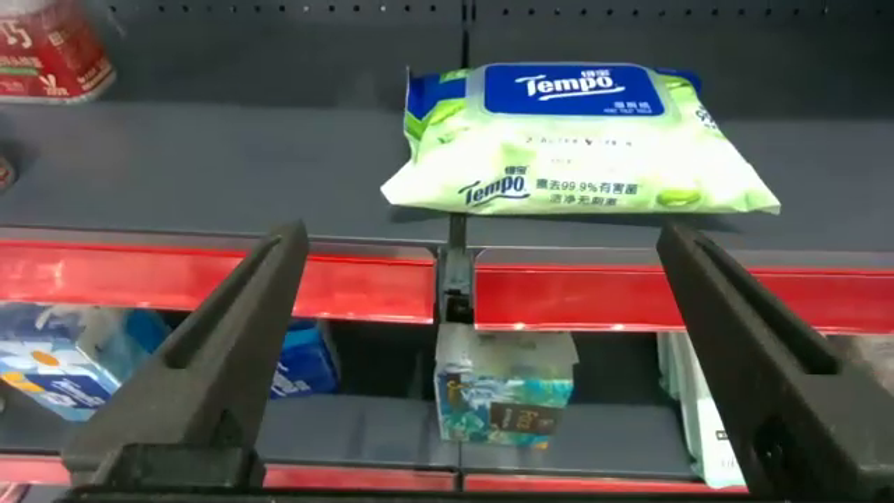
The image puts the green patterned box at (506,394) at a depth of 456mm.
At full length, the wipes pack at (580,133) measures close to 173mm.
